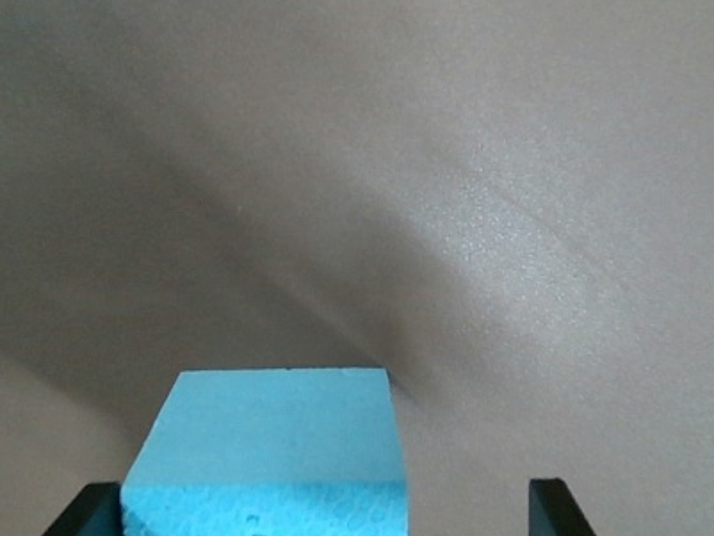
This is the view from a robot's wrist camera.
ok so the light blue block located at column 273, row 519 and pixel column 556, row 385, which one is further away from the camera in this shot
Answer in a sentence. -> Comparing pixel column 556, row 385 and the light blue block located at column 273, row 519, the more distant object is pixel column 556, row 385.
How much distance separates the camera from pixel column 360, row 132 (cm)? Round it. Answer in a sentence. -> The camera sees pixel column 360, row 132 at a depth of 18 centimetres.
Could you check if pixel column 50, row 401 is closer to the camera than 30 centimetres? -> Yes.
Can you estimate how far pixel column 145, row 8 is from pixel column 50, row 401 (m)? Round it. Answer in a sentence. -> A straight line from pixel column 50, row 401 to pixel column 145, row 8 would be 0.11 metres long.
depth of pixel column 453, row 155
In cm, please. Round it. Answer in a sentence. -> Pixel column 453, row 155 lies at roughly 19 centimetres from the camera.
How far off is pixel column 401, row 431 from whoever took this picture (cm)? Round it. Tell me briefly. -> Pixel column 401, row 431 sits 21 centimetres from the camera.
